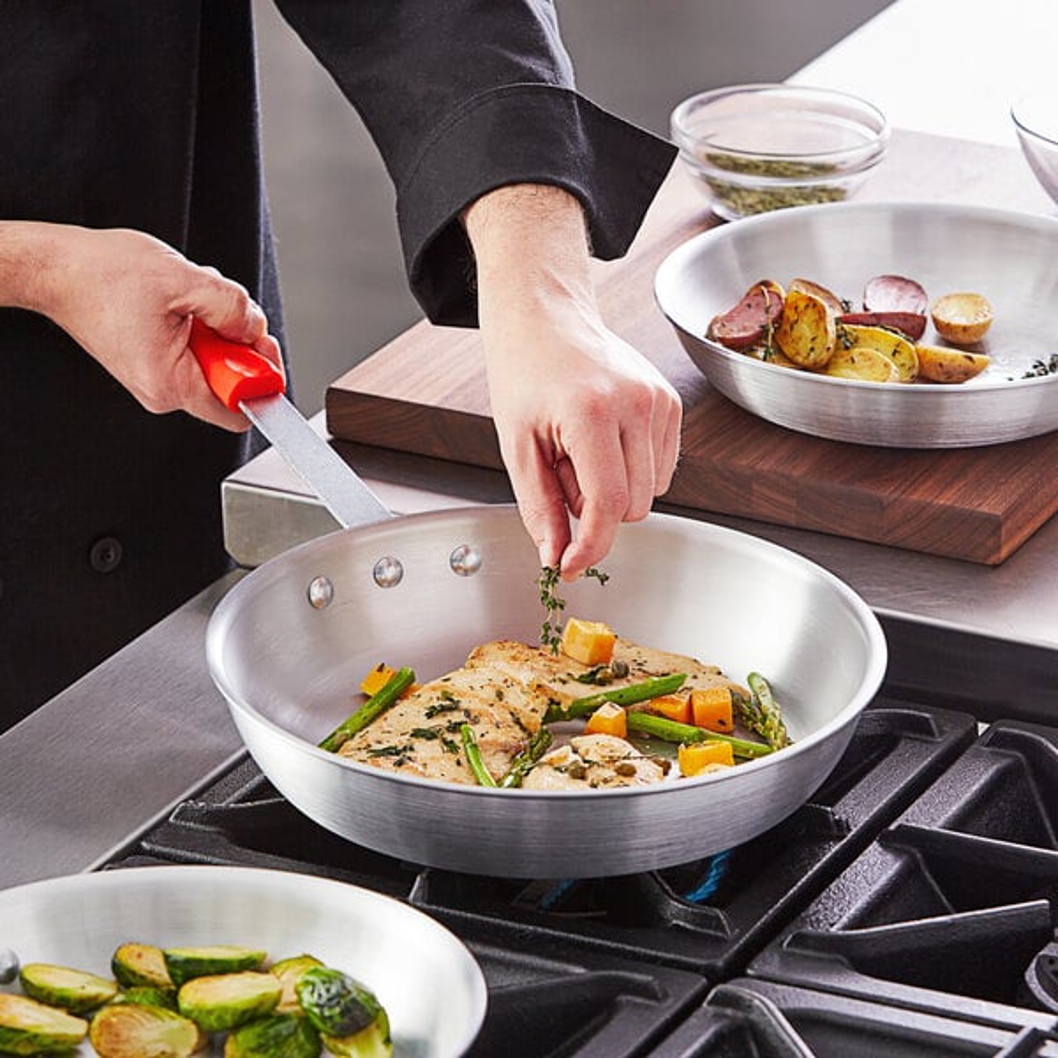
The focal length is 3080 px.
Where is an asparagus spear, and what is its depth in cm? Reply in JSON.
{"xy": [616, 697], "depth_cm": 135.0}
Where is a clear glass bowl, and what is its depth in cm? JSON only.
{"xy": [778, 145], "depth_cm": 199.1}
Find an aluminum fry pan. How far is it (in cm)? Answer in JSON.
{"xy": [492, 596], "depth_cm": 145.2}
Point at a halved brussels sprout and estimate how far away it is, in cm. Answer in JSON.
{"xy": [228, 998], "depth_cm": 113.4}
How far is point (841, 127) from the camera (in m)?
1.98
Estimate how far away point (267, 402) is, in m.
1.45
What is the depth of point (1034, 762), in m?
1.35
